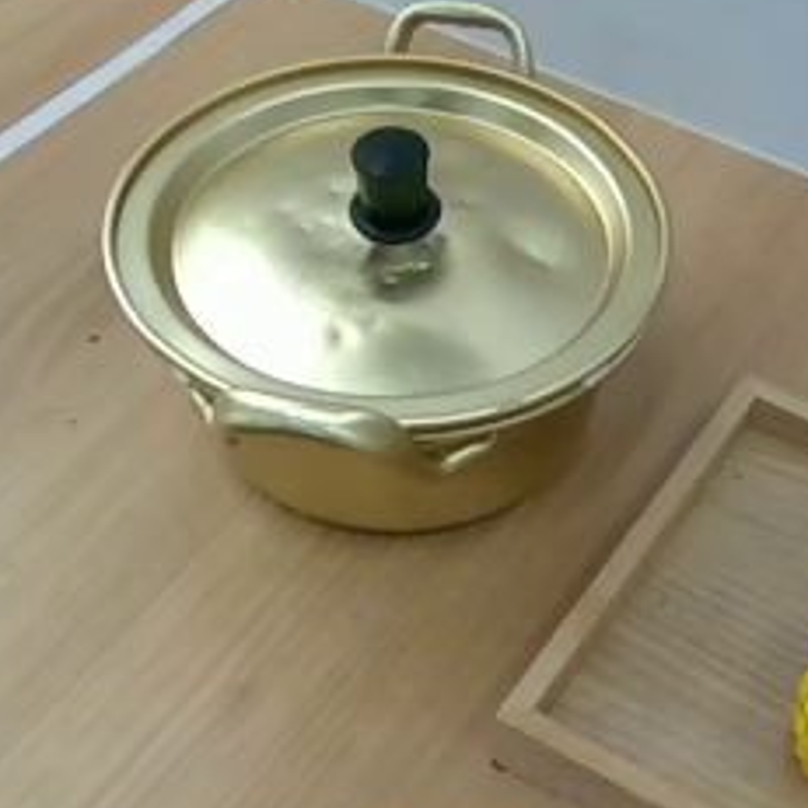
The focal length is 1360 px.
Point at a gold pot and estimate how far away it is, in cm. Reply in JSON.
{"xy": [390, 260], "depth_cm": 40.3}
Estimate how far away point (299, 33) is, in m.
0.612
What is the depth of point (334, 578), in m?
0.424
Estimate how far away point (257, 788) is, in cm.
37.6
